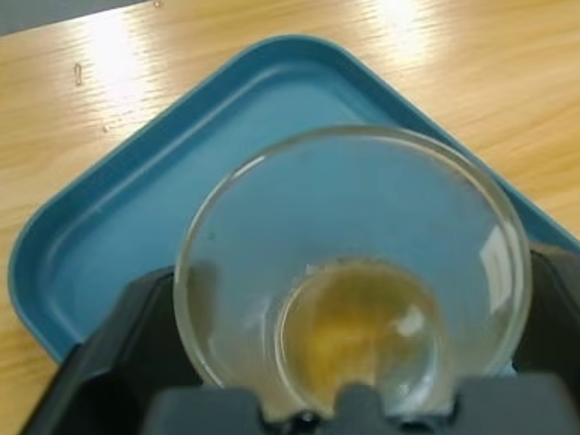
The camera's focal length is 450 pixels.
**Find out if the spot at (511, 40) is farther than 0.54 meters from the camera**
nope

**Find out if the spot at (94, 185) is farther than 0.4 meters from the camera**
nope

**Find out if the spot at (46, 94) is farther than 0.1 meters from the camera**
yep

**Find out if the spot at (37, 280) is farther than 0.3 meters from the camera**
nope

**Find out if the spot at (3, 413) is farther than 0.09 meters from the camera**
yep

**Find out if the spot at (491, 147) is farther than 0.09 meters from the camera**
yep

